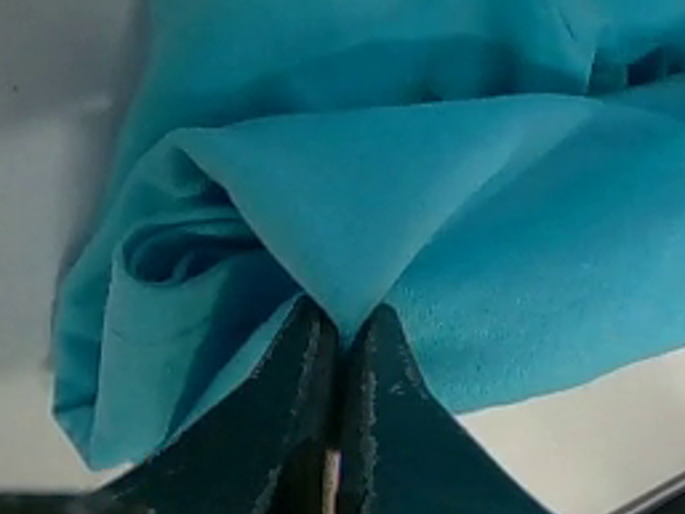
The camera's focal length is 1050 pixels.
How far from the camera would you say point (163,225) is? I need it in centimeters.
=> 16.4cm
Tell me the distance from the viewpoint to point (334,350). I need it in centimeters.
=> 12.4cm
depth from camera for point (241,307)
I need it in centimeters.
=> 16.6cm
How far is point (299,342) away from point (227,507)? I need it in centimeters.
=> 4.7cm
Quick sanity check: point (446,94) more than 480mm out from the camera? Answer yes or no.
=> no
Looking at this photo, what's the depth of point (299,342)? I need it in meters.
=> 0.123m
